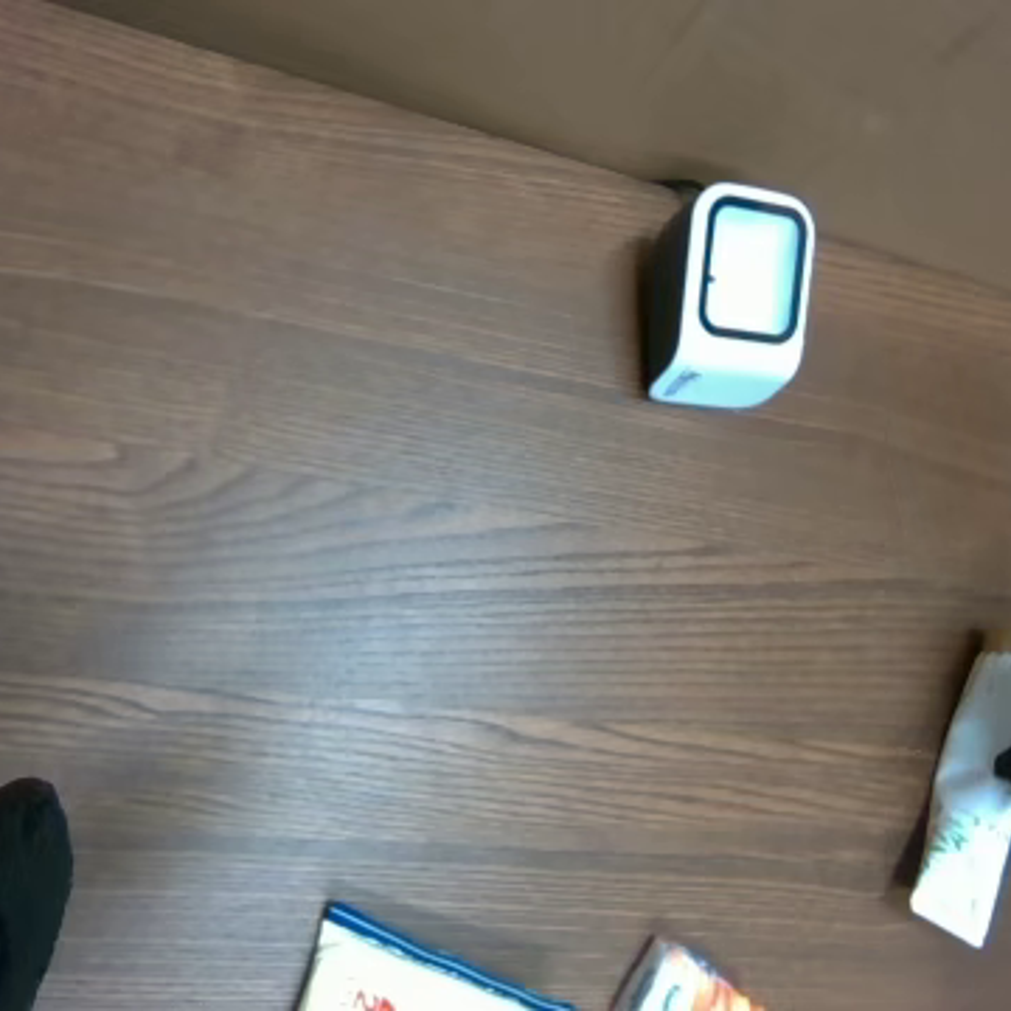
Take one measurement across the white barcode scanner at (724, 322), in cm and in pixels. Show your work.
Actual size ~ 13.8 cm
Edge pixels: (716, 405), (738, 184)
Size in the image = sqrt((738 - 716)**2 + (405 - 184)**2) = 222 px
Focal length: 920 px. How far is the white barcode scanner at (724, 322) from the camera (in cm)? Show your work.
Distance from the camera = focal length * actual size / size in the image = 920 * 13.8 / 222 = 57.2 cm
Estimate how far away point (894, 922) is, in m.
0.597
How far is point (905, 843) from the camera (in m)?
0.613
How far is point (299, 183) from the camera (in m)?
0.546
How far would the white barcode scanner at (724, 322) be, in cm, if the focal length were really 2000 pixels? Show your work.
Distance from the camera = focal length * actual size / size in the image = 2000 * 13.8 / 222 = 124.3 cm
